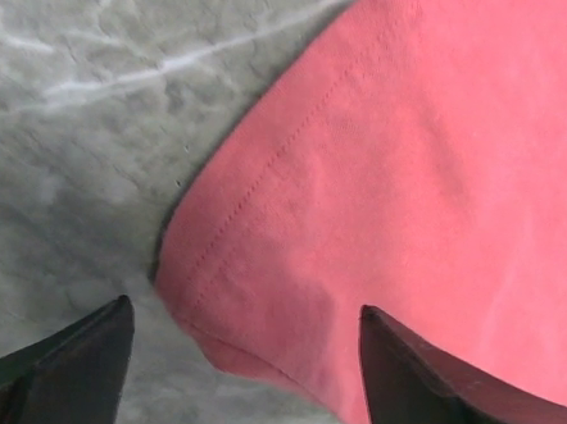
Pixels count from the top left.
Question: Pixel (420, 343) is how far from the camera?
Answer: About 4.2 in.

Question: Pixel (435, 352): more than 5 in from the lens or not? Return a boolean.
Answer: False

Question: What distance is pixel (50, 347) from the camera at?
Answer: About 3.9 in.

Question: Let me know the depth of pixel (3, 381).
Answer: About 3.2 in.

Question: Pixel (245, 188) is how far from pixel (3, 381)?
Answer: About 3.4 in.

